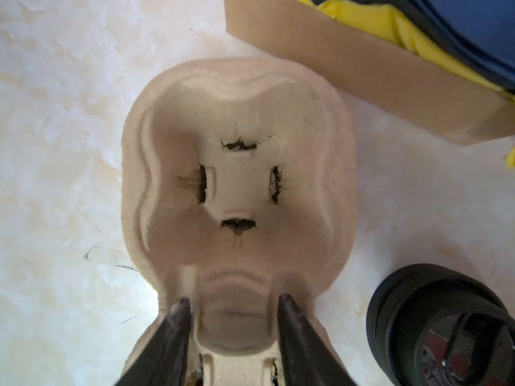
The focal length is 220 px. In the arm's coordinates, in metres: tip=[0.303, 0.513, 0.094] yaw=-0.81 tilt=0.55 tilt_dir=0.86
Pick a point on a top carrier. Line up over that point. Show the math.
Top carrier: at (234, 187)
Going straight down, the gripper lands at: (230, 306)
Gap right in the picture ~ 0.000 m
Gap up in the picture ~ 0.052 m
Picture right, in the arm's axes = (cos(yaw), sin(yaw)) = (cos(-0.81), sin(-0.81)) = (0.689, -0.724)
Picture up, in the arm's axes = (-sin(yaw), cos(yaw)) = (0.724, 0.689)
Move = gap right * picture right + gap up * picture up = 0.000 * (0.689, -0.724) + 0.052 * (0.724, 0.689) = (0.038, 0.036) m
Target = tip + move = (0.303, 0.513) + (0.038, 0.036) = (0.341, 0.549) m
Distance to move = sqrt(0.038**2 + 0.036**2) = 0.052 m
Lined up already (within 0.02 m)? 0.052 >= 0.02, so no
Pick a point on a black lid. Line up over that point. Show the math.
Black lid: at (444, 330)
Going straight down, the gripper lands at: (230, 306)
Gap right in the picture ~ 0.130 m
Gap up in the picture ~ -0.031 m
Picture right, in the arm's axes = (cos(yaw), sin(yaw)) = (cos(-0.81), sin(-0.81)) = (0.689, -0.724)
Picture up, in the arm's axes = (-sin(yaw), cos(yaw)) = (0.724, 0.689)
Move = gap right * picture right + gap up * picture up = 0.130 * (0.689, -0.724) + (-0.031) * (0.724, 0.689) = (0.067, -0.115) m
Target = tip + move = (0.303, 0.513) + (0.067, -0.115) = (0.370, 0.398) m
Distance to move = sqrt(0.067**2 + (-0.115)**2) = 0.133 m
Lined up already (within 0.02 m)? 0.133 >= 0.02, so no
